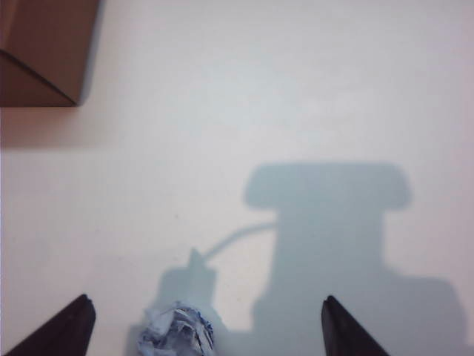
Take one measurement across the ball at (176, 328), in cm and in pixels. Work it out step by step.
Actual span ≈ 3.3 cm
Opposite edges: (143, 328), (212, 328)
Span in pixels = 212 - 143 = 69 px
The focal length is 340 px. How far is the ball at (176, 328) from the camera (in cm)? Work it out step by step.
Depth = focal length · actual span / span in pixels = 340 · 3.3 / 69 = 16.3 cm
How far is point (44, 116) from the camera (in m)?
0.223
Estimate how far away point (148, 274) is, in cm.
19.1
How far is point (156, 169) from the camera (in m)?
0.204
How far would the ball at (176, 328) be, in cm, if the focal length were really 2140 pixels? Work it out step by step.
Depth = focal length · actual span / span in pixels = 2140 · 3.3 / 69 = 102.3 cm
